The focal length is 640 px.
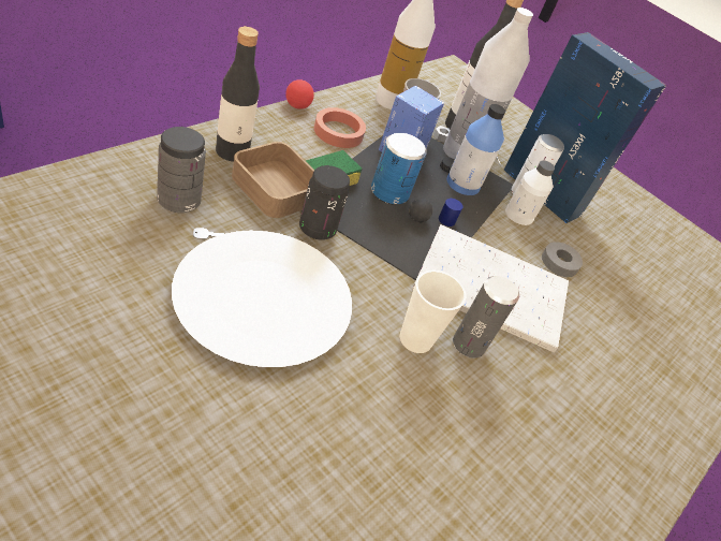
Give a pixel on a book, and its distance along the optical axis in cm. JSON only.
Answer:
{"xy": [531, 281], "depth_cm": 109.2}

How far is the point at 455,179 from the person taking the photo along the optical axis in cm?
123.1

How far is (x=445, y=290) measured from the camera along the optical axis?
91.9cm

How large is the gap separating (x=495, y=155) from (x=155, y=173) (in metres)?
0.60

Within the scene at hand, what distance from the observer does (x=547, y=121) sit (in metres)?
1.22

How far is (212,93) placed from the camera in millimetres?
2549

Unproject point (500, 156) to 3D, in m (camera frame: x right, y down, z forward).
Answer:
(0.303, -0.247, 1.378)

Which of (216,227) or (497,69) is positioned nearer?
(216,227)

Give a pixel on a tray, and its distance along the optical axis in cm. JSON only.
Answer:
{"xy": [275, 176], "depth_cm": 113.1}

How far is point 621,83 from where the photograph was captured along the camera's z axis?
108.7 cm

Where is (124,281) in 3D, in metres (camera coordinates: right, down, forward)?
(-0.328, 0.016, 0.901)

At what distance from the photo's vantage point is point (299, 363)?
86.0cm

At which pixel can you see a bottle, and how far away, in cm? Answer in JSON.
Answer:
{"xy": [477, 152], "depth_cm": 117.3}

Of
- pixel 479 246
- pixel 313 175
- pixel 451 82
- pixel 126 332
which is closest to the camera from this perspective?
pixel 126 332

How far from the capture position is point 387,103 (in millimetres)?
1387

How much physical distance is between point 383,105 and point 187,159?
57.7 cm

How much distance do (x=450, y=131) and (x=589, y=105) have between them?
0.925 feet

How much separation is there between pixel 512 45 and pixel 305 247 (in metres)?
0.53

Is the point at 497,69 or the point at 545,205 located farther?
the point at 545,205

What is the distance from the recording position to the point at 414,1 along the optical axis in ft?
4.12
